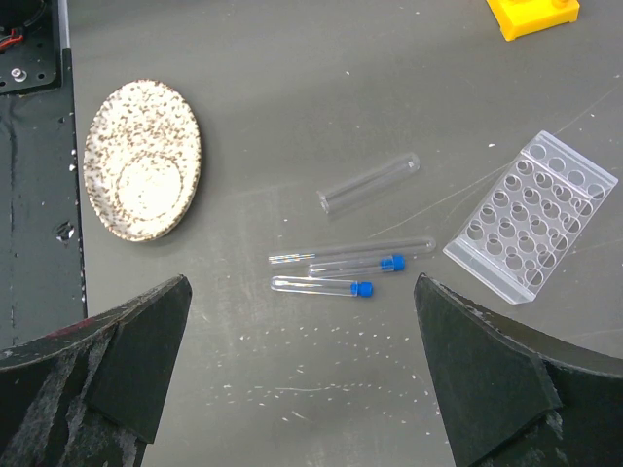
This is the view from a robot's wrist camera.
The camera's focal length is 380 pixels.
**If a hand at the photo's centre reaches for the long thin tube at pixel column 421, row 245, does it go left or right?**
Right.

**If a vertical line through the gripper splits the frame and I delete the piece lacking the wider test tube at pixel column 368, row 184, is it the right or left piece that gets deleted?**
Left.

